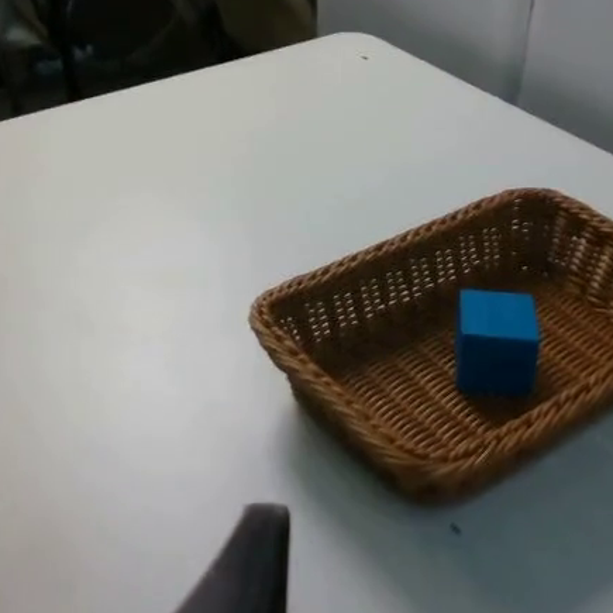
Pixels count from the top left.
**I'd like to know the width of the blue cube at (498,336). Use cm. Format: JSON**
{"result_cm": 5.3}

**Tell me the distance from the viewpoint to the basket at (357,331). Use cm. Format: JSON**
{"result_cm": 62.8}

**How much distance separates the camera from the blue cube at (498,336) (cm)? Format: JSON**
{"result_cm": 55.7}

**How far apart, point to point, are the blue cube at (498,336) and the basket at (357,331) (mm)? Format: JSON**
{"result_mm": 113}

